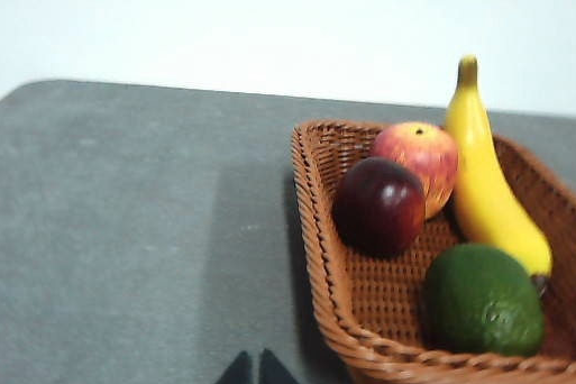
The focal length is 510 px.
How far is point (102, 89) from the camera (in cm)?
66.2
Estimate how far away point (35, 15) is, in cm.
62.9
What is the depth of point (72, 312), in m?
0.300
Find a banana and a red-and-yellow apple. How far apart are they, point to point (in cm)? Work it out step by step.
Banana: pixel (490, 175), depth ~ 37.9 cm
Red-and-yellow apple: pixel (417, 158), depth ~ 36.3 cm
Offset across the image ~ 6.0 cm
Depth offset = 37.9 - 36.3 = 1.6 cm
Straight-line distance = sqrt(offset across the image**2 + depth offset**2) = sqrt(6.0**2 + 1.6**2) = 6.2 cm
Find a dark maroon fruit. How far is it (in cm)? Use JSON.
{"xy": [380, 206], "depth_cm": 33.1}
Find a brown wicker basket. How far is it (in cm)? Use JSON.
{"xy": [338, 299], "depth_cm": 23.0}
